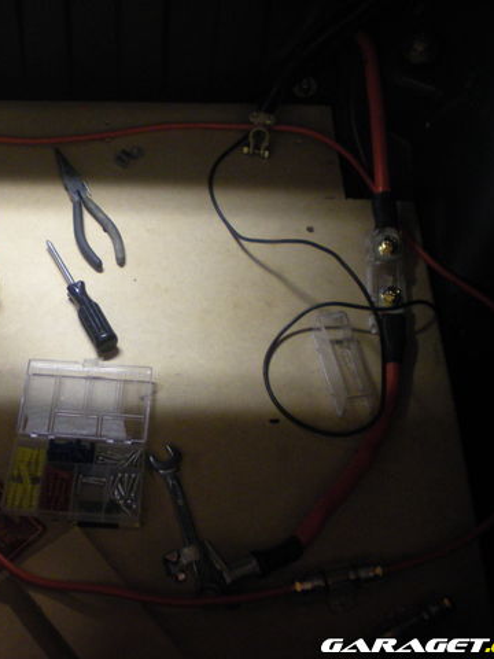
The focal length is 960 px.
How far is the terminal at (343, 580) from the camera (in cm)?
77.3
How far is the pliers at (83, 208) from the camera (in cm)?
105.3
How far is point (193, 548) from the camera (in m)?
0.807
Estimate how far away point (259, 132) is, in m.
1.100
